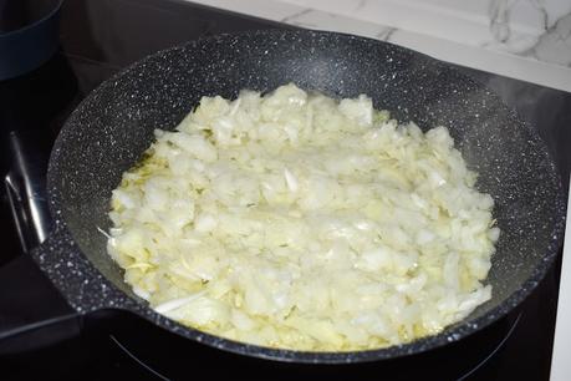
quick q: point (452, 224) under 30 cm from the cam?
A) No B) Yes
A) No
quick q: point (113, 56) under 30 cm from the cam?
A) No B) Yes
A) No
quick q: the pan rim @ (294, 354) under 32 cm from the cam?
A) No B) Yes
A) No
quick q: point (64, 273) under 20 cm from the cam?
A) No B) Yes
A) No
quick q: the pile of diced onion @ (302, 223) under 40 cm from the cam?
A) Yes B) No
B) No
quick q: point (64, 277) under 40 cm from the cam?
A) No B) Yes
A) No
